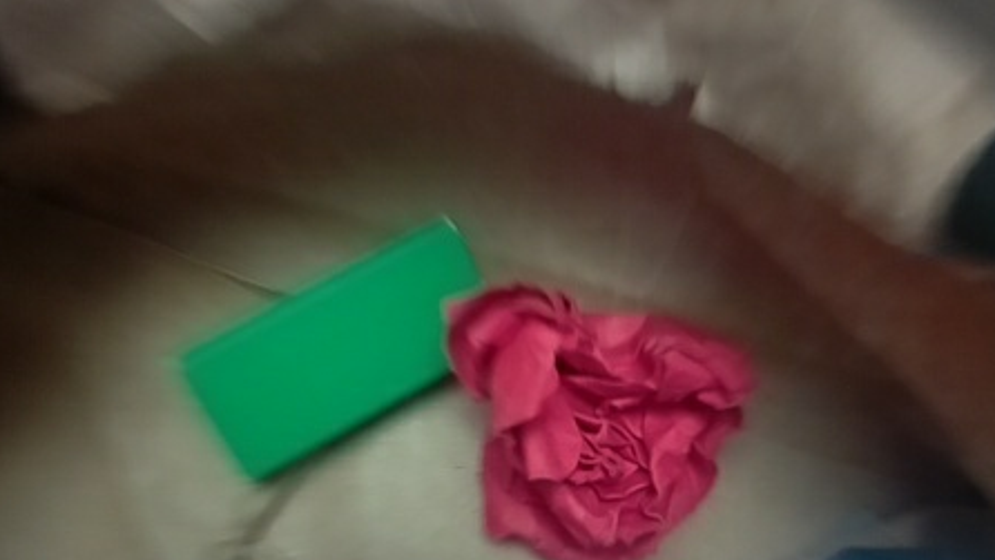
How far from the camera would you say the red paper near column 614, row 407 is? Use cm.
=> Around 15.3 cm.
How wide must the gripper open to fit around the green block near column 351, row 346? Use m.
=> Around 0.030 m.
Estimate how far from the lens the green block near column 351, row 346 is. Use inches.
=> Around 6.0 in.
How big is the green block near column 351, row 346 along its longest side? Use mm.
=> Around 62 mm.
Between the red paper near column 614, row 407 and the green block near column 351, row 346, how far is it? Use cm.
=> Around 5.6 cm.
